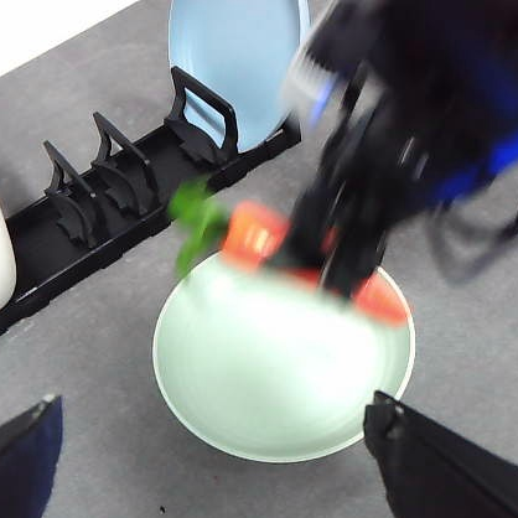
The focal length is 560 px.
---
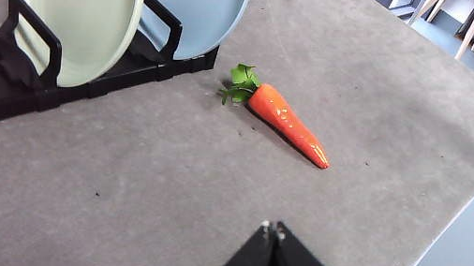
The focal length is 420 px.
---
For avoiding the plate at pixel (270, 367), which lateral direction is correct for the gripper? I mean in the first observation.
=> Left.
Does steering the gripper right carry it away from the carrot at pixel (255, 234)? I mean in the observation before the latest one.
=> No.
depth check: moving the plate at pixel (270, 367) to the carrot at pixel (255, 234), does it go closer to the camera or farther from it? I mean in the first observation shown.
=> Closer.
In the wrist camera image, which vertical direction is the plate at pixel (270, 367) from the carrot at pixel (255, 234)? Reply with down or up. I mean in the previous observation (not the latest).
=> Down.
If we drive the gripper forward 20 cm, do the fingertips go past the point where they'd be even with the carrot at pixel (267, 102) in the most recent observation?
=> No.
